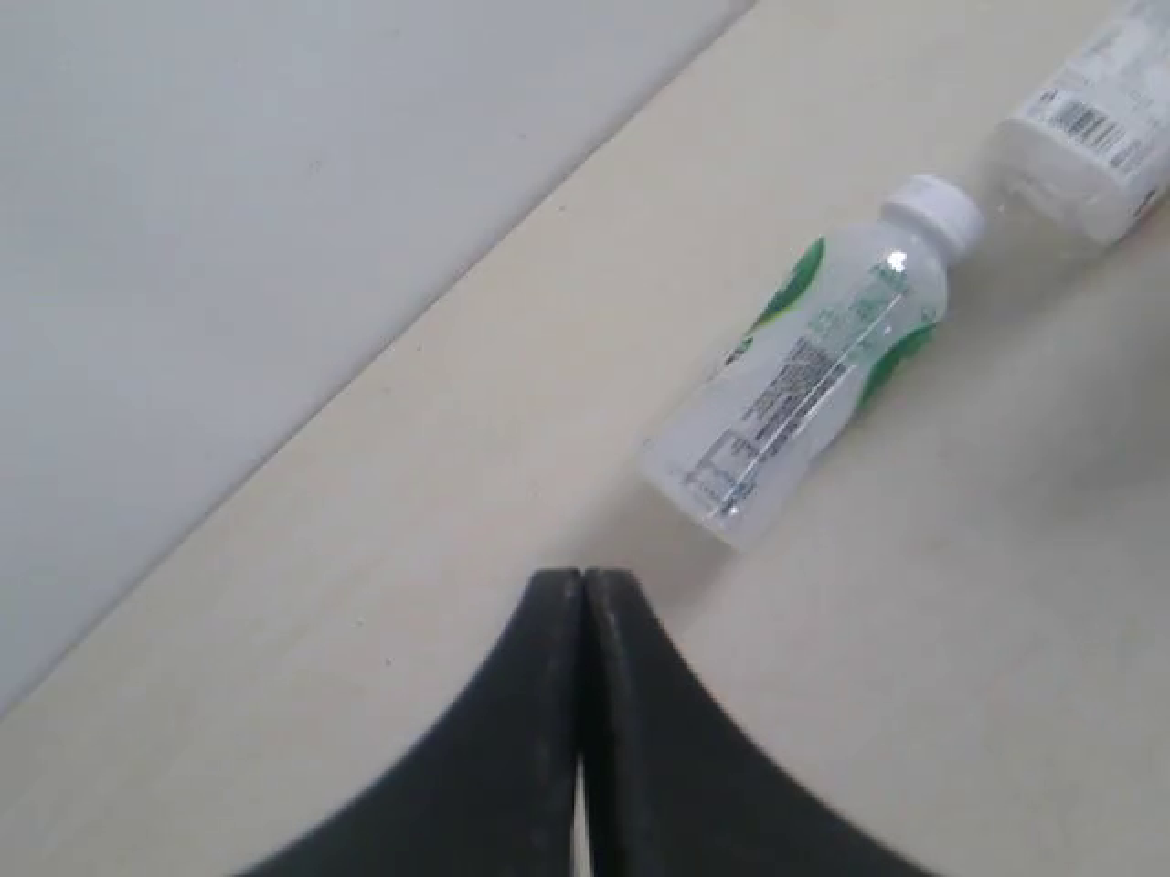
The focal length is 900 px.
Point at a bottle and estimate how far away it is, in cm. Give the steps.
Pixel: (860, 302)
Endpoints: (684, 509), (957, 189)
Size in the image = √((957 − 684)² + (509 − 189)²) = 421 px
True size ≈ 17.1 cm
Distance from the camera = focal length × true size / size in the image = 900 × 17.1 / 421 = 36.6 cm
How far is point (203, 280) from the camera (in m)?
0.421
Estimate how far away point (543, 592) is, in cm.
10.7
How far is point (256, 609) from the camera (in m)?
0.507
